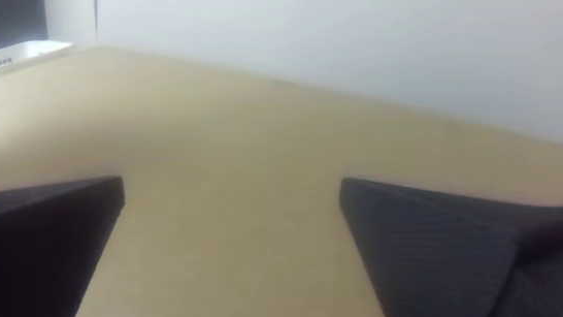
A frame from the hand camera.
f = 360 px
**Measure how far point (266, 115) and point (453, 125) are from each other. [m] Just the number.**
0.285

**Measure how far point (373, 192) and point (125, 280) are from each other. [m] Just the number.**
0.213

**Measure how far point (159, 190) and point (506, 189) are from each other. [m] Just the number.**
0.379

